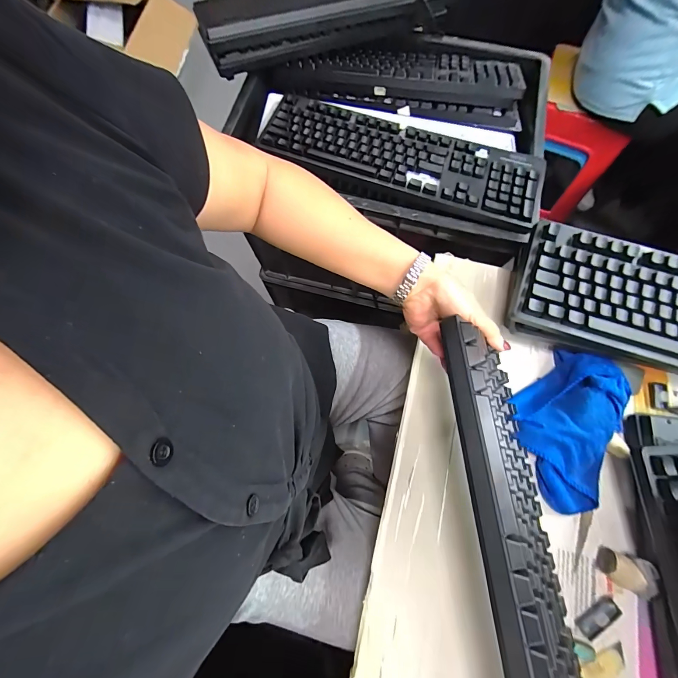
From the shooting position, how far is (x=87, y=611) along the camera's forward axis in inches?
4.90

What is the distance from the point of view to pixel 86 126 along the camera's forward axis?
152mm

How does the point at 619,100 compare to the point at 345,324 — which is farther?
the point at 619,100

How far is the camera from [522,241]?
1.582 ft

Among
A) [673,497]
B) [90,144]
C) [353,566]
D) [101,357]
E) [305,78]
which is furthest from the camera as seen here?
[305,78]

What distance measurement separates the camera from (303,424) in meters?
0.29

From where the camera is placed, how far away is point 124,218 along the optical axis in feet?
0.51

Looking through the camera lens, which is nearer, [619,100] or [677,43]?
[677,43]

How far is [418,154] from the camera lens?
490 millimetres

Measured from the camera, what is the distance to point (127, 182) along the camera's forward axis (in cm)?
16.2

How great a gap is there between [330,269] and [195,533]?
28.8 cm

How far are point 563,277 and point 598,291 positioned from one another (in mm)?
44

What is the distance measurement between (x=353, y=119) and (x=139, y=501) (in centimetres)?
58.7

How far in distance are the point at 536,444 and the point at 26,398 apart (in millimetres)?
472

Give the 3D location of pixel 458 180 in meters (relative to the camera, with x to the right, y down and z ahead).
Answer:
(0.184, -0.245, 0.481)

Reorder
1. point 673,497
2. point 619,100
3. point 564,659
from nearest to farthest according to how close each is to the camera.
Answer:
point 564,659, point 673,497, point 619,100

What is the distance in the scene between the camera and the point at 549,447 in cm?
39.1

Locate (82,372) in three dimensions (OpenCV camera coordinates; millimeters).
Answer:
(-102, 13, 124)

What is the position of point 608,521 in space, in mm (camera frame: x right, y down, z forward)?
(335, 227, 386)

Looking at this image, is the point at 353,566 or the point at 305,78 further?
the point at 305,78

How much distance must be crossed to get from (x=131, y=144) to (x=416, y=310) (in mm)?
277

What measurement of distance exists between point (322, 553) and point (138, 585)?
0.927 feet

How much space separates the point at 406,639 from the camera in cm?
35.7
